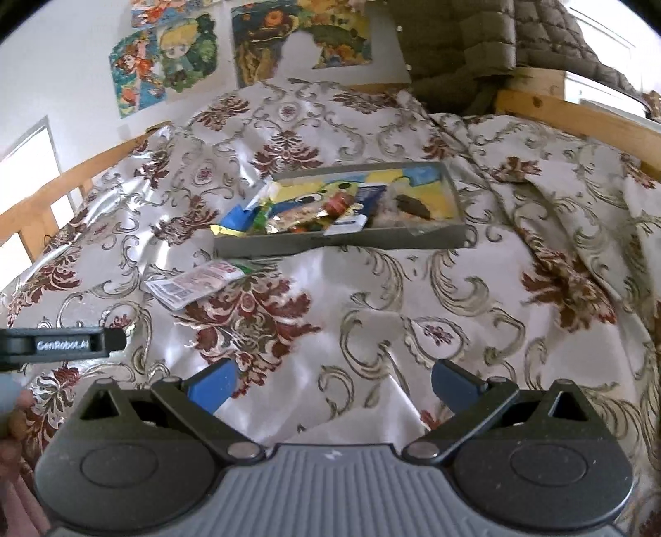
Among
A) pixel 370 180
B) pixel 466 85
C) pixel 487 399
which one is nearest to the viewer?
pixel 487 399

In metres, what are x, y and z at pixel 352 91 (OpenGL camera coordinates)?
(0.054, 0.574, -0.769)

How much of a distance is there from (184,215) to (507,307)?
22.54 inches

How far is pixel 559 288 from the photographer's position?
0.843 feet

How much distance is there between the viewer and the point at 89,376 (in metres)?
0.223

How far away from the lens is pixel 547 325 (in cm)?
22.3

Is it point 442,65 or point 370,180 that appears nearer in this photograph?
point 370,180

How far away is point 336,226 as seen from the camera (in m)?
0.356

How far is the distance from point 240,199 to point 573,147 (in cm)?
63.0

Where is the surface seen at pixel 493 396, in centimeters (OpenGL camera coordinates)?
(4.4, -3.1, -7.3)

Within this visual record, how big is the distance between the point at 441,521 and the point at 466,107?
890 millimetres

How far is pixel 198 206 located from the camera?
0.541 meters

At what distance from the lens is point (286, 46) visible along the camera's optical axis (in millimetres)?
876

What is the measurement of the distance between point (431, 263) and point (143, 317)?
1.035 ft

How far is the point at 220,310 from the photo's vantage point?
1.067 feet

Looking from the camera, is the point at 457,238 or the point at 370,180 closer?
the point at 457,238

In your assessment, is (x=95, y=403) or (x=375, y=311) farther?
(x=375, y=311)

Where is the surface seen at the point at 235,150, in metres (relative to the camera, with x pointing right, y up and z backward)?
(-0.223, 0.306, -0.619)

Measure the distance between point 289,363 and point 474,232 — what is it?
0.290 m

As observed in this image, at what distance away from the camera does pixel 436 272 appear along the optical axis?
30.9 centimetres

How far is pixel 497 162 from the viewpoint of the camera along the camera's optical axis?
48.1cm

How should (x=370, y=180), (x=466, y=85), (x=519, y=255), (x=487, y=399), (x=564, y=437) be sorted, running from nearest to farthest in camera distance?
(x=564, y=437) < (x=487, y=399) < (x=519, y=255) < (x=370, y=180) < (x=466, y=85)

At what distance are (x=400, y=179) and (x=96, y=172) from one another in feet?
2.620
